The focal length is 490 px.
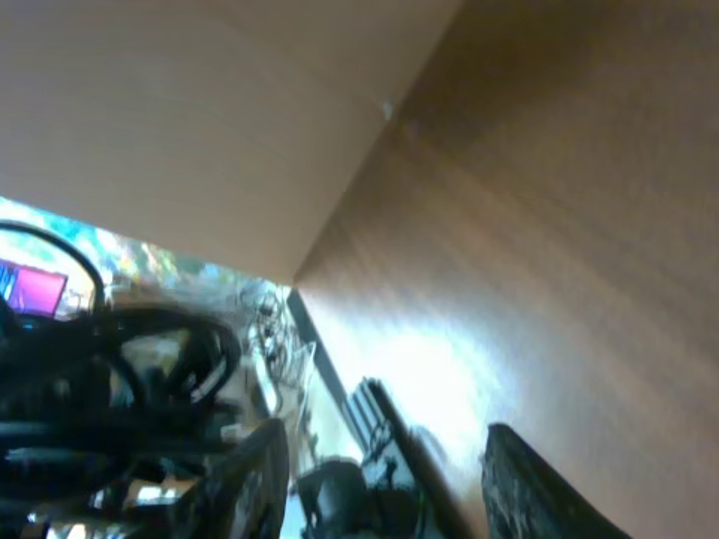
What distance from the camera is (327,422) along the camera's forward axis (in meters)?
2.08

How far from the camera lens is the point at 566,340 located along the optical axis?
1.624 feet

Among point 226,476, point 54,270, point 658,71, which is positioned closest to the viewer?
point 226,476

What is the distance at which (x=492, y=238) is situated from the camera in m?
0.61

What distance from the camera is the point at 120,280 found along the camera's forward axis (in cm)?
241.4

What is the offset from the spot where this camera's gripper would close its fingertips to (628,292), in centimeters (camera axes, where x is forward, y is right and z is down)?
(36.3, 25.7, -1.2)

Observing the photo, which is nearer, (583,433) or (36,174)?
(583,433)

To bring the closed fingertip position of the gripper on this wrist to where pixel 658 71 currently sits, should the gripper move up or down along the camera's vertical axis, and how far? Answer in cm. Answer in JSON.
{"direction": "up", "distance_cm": 24.7}

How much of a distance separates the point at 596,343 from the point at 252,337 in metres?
2.54

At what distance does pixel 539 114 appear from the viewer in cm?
60.9

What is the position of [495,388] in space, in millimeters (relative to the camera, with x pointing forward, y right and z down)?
(548, 156, 136)

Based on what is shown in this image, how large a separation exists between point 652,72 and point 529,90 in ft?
0.53

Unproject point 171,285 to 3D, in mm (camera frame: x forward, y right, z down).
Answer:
(2525, -947, 81)

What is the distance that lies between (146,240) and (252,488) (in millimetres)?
836

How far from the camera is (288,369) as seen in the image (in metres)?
2.45

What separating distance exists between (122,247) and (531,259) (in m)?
2.21

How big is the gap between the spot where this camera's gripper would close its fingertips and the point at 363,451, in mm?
600

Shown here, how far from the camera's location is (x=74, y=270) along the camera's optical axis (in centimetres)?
229.9

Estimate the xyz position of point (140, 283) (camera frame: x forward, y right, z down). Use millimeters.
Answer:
(2454, -1073, 71)

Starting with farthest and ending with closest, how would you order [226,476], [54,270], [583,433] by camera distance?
[54,270]
[583,433]
[226,476]

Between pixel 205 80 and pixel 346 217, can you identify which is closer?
pixel 205 80

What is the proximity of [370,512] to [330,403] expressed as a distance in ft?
5.48

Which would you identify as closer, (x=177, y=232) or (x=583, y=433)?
(x=583, y=433)

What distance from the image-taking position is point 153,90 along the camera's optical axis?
71.5 centimetres

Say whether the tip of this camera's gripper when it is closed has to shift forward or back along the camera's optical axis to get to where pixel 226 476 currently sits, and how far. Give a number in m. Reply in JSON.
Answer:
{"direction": "back", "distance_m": 0.023}

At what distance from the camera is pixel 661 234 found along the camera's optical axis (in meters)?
0.45

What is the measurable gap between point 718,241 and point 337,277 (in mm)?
581
